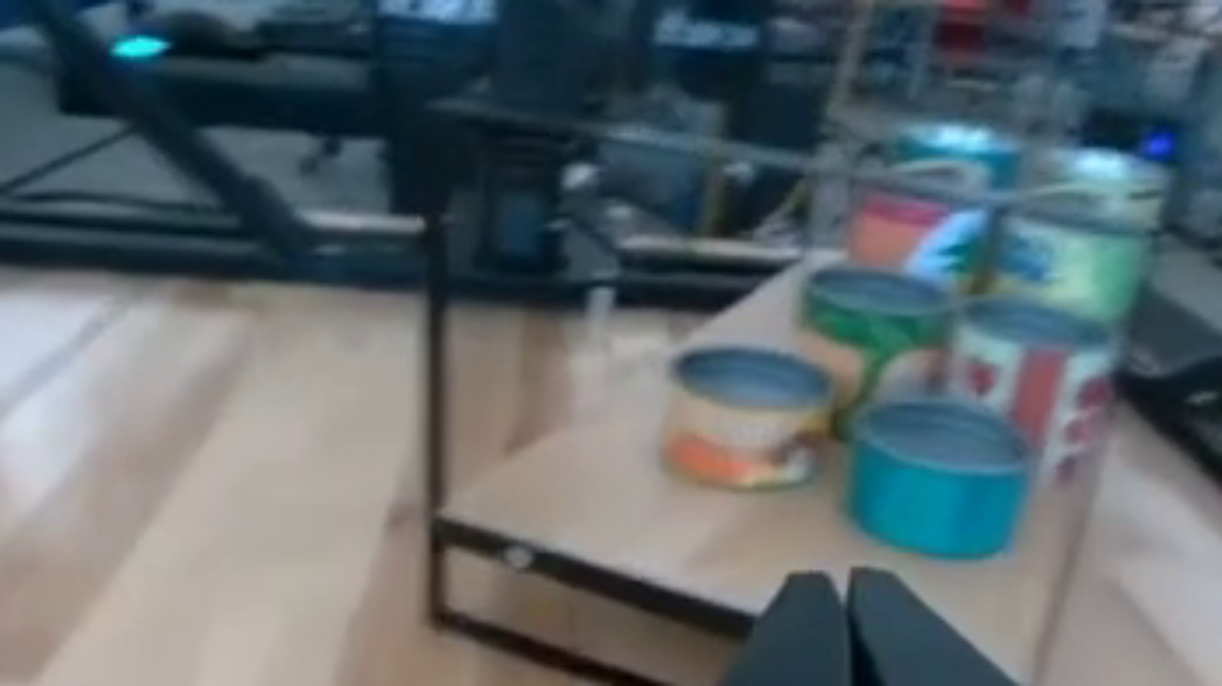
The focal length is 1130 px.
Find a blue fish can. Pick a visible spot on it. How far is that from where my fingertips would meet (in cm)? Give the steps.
Where the fingertips would meet: at (824, 625), depth ≈ 10.9 cm
Blue fish can: at (943, 449), depth ≈ 40.1 cm
Forward = object depth − fingertip depth = 40.1 − 10.9 = 29.2 cm
Right of the fingertips ≈ 7.1 cm
Down from the fingertips ≈ -1.3 cm
Straight-line distance = √(forward² + right² + down²) = √(29.2² + 7.1² + (-1.3)²) = 30.1 cm
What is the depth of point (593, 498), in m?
0.403
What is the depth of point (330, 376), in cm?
59.3
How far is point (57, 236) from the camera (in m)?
0.701
